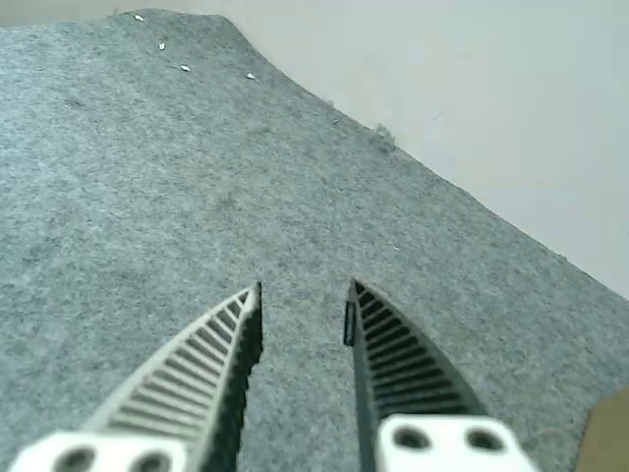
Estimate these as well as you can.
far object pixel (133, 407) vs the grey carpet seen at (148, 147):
the grey carpet seen at (148, 147)
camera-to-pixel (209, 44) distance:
47.7 cm
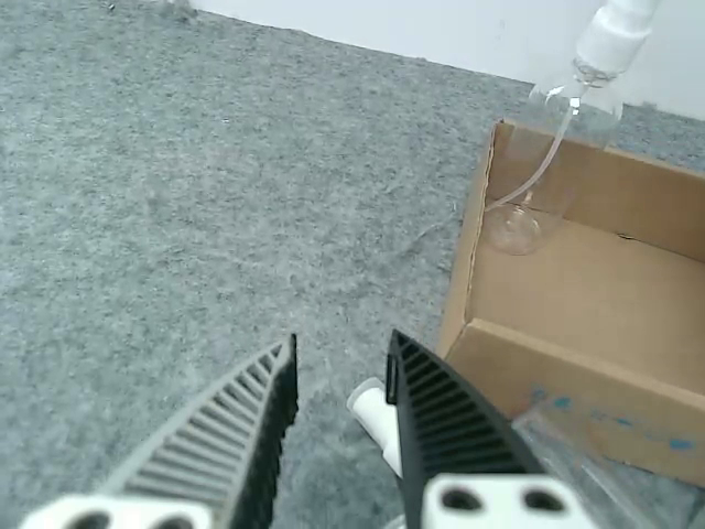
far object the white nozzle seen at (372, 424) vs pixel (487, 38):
pixel (487, 38)
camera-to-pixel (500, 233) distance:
32.1 cm
